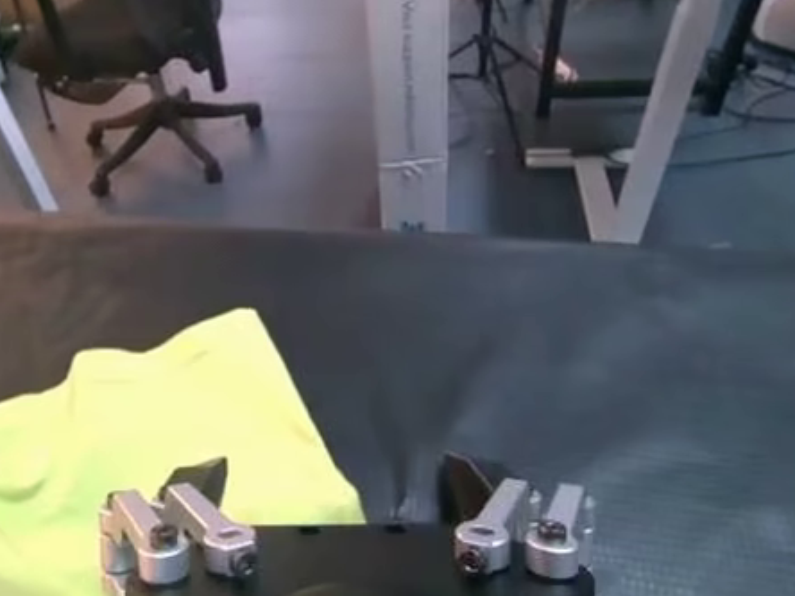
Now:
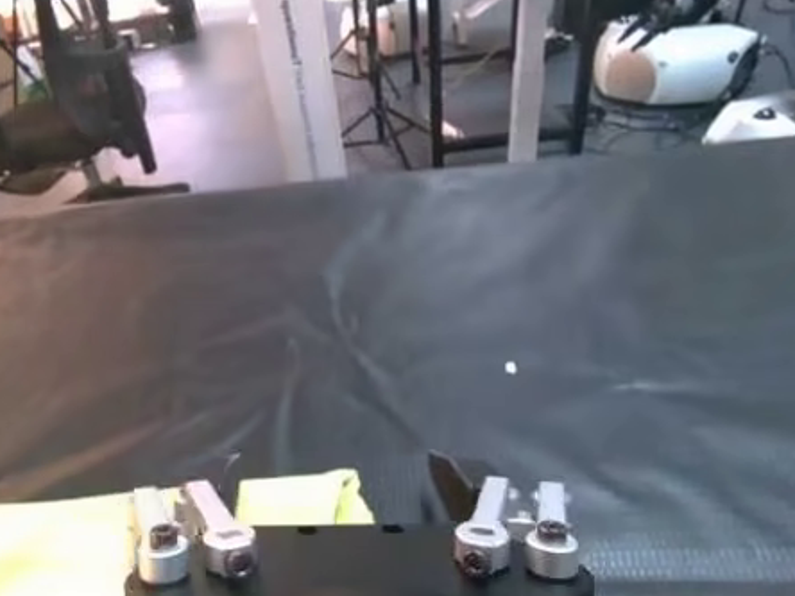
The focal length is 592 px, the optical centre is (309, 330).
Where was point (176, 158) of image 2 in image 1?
[250, 73]
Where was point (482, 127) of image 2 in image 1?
[602, 71]
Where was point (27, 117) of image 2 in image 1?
[91, 14]
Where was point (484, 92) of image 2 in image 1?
[610, 20]
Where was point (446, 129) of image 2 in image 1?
[559, 69]
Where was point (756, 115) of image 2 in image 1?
out of view
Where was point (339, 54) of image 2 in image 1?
out of view
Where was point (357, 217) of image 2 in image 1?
[503, 324]
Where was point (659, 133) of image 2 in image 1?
out of view
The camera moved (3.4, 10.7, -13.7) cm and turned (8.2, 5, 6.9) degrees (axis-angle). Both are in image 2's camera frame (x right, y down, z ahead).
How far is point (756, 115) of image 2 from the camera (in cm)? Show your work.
Match in image 1: out of view, so can't triangulate
Depth ~ 153.5 cm
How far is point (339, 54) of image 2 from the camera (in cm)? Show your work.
Match in image 1: out of view, so can't triangulate
Depth ~ 354.8 cm
